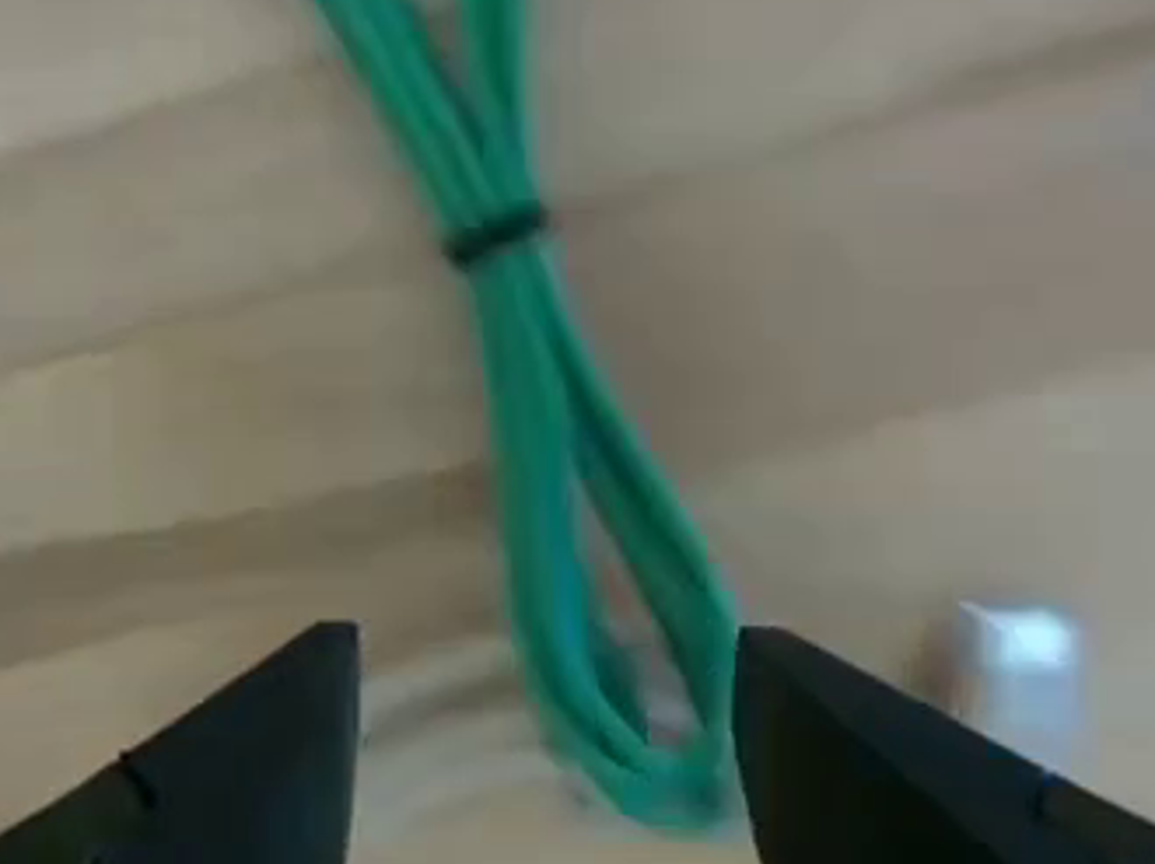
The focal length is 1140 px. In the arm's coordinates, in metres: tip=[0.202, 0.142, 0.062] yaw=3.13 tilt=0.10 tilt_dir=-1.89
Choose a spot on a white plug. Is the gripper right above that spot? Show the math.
White plug: at (1016, 648)
Spot straight below the gripper: (493, 496)
Error right in the picture ≈ 0.091 m
Error up in the picture ≈ -0.032 m
Picture right, in the arm's axes = (cos(yaw), sin(yaw)) = (cos(3.13), sin(3.13)) = (-1.000, 0.012)
Picture up, in the arm's axes = (-sin(yaw), cos(yaw)) = (-0.012, -1.000)
Move = error right × picture right + error up × picture up = 0.091 × (-1.000, 0.012) + (-0.032) × (-0.012, -1.000) = (-0.091, 0.033) m
Goal = tip + move = (0.202, 0.142) + (-0.091, 0.033) = (0.111, 0.175) m
Length of the move = √((-0.091)² + 0.033²) = 0.097 m
Lined up (within 0.02 m)? 0.097 ≥ 0.02, so no
